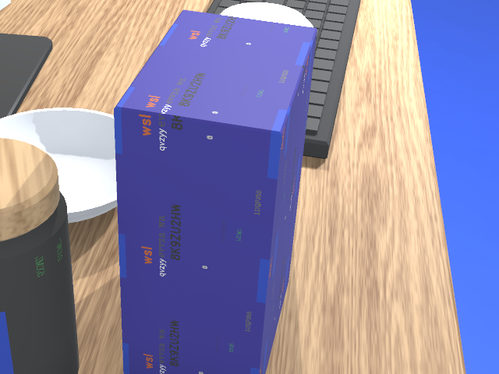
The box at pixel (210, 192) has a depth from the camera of thirty-two centimetres.
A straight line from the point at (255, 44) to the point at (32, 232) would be twelve centimetres long.
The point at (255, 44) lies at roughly thirty-six centimetres from the camera.
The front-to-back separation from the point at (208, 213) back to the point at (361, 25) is forty-four centimetres.
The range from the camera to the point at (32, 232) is thirty-three centimetres.
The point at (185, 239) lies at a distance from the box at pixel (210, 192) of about three centimetres.
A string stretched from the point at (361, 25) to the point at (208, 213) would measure forty-eight centimetres.
